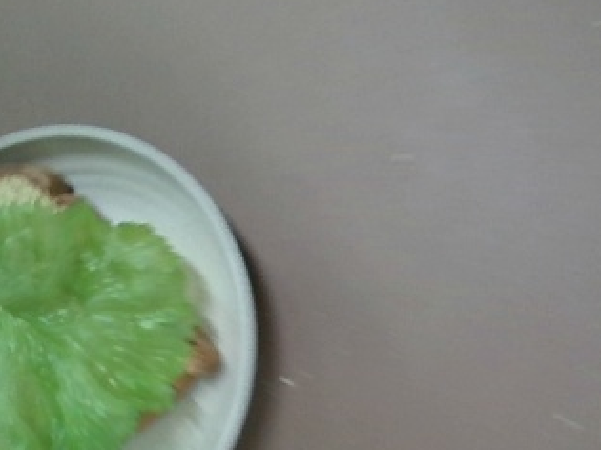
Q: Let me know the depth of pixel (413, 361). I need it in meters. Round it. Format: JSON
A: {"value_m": 0.31}
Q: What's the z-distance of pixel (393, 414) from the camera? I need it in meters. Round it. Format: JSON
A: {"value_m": 0.31}
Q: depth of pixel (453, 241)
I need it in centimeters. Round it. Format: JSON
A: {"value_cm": 32}
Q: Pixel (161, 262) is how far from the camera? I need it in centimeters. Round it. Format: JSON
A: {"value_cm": 34}
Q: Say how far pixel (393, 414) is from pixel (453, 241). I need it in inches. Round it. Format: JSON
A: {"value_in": 3}
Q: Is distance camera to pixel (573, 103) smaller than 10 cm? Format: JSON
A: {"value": false}
